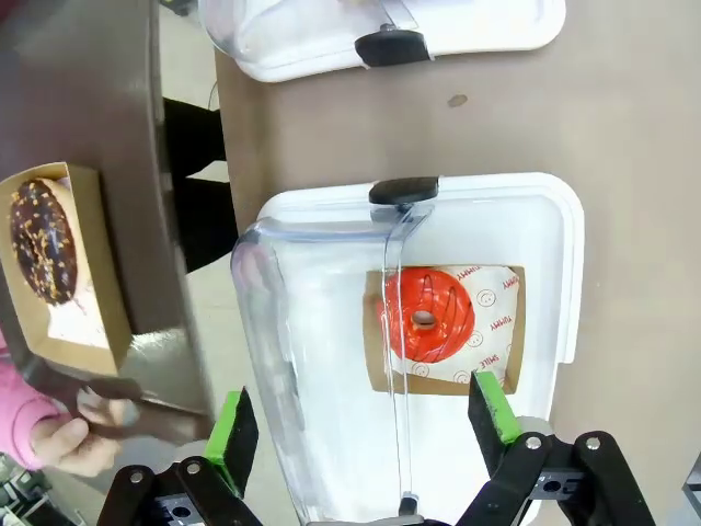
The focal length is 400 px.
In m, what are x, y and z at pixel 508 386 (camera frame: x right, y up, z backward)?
(0.158, -0.118, -0.360)

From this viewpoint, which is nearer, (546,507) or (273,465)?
(546,507)

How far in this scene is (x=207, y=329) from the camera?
5.403ft

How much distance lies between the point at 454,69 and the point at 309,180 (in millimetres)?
173

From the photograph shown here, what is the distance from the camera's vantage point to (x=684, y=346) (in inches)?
12.56

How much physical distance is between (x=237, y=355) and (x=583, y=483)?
1688mm

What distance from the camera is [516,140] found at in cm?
31.6

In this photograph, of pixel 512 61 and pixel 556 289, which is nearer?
pixel 512 61

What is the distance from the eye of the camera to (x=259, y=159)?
15.23 inches

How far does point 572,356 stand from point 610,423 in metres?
0.14

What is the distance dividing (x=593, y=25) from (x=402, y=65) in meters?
0.19

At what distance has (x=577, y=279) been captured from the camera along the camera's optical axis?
312mm

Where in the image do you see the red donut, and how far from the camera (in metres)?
(429, 316), 0.351 metres

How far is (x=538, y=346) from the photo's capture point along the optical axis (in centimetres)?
35.8

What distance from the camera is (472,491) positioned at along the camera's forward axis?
0.44 metres

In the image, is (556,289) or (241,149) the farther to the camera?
(241,149)

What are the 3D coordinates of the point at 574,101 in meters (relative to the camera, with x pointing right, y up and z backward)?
(0.199, 0.147, -0.290)

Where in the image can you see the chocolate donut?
(44, 242)

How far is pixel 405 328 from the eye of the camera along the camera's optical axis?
359 mm
